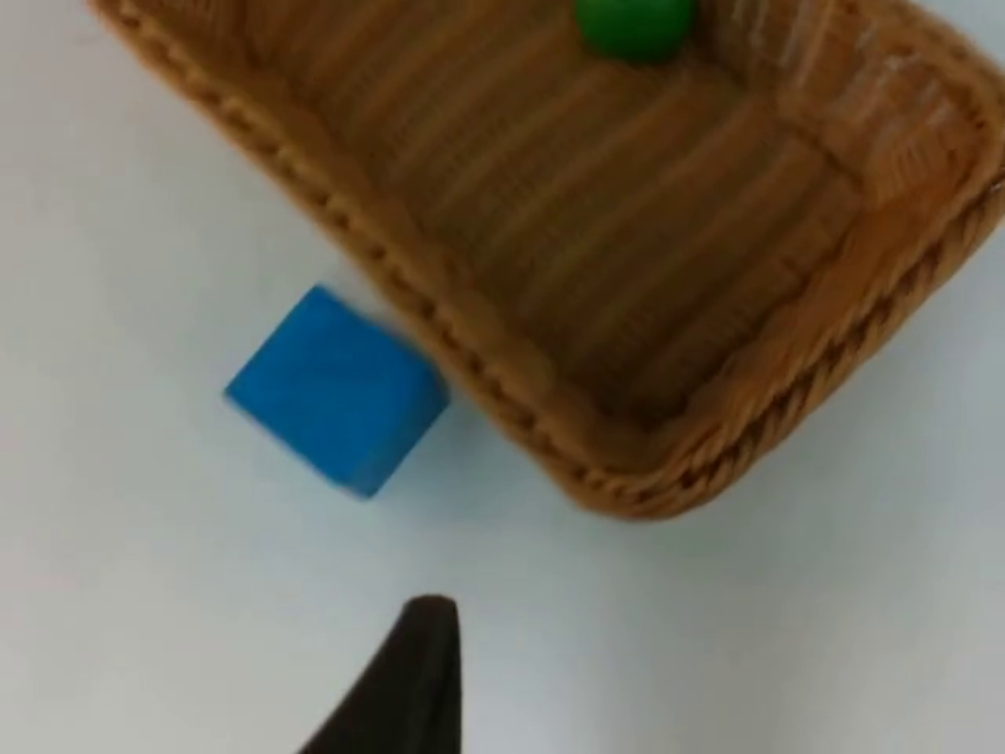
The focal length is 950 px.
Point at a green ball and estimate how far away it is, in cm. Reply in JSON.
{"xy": [632, 24], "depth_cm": 33.5}
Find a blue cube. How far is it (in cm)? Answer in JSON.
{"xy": [333, 388], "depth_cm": 30.4}
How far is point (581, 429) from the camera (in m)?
0.293
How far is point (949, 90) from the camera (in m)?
0.302
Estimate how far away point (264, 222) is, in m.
0.370
